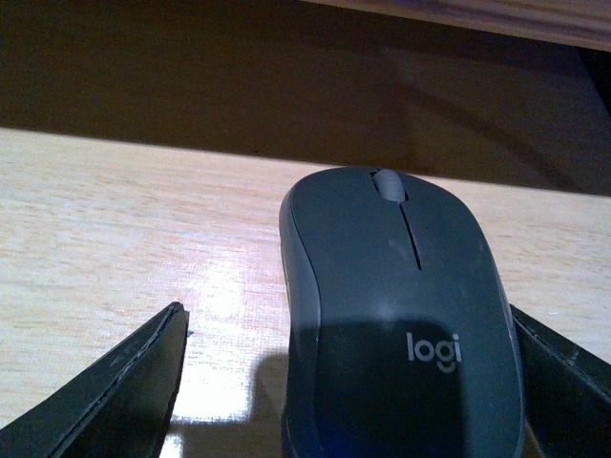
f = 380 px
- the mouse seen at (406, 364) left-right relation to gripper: right
